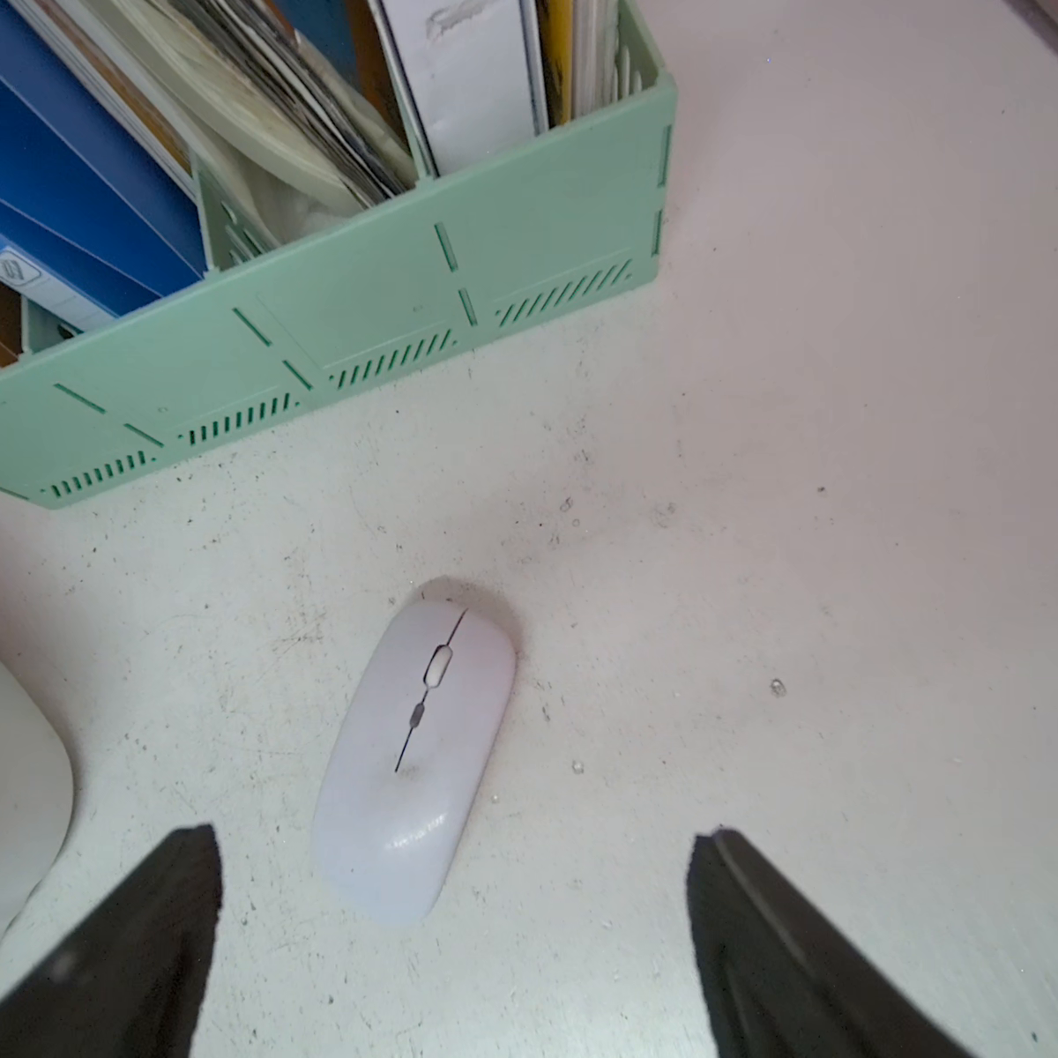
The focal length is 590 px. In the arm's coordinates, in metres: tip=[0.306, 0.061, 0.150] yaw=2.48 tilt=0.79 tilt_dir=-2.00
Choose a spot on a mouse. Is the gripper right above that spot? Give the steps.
Mouse: at (432, 696)
Where the gripper would land: (553, 784)
Error right in the image ≈ -0.041 m
Error up in the image ≈ 0.030 m
Image right, in the arm's axes = (cos(yaw), sin(yaw)) = (cos(2.48), sin(2.48)) = (-0.789, 0.614)
Image up, in the arm's axes = (-sin(yaw), cos(yaw)) = (-0.614, -0.789)
Move = error right × image right + error up × image up = -0.041 × (-0.789, 0.614) + 0.030 × (-0.614, -0.789) = (0.014, -0.049) m
Goal = tip + move = (0.306, 0.061) + (0.014, -0.049) = (0.320, 0.012) m
Length of the move = √(0.014² + (-0.049)²) = 0.051 m
Lined up (within 0.02 m)? 0.051 ≥ 0.02, so no
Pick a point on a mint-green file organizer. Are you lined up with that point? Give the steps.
Mint-green file organizer: at (508, 244)
Where the gripper would land: (553, 784)
Error right in the image ≈ -0.004 m
Error up in the image ≈ 0.184 m
Image right, in the arm's axes = (cos(yaw), sin(yaw)) = (cos(2.48), sin(2.48)) = (-0.789, 0.614)
Image up, in the arm's axes = (-sin(yaw), cos(yaw)) = (-0.614, -0.789)
Move = error right × image right + error up × image up = -0.004 × (-0.789, 0.614) + 0.184 × (-0.614, -0.789) = (-0.110, -0.148) m
Goal = tip + move = (0.306, 0.061) + (-0.110, -0.148) = (0.196, -0.087) m
Length of the move = √((-0.110)² + (-0.148)²) = 0.184 m
Lined up (within 0.02 m)? 0.184 ≥ 0.02, so no
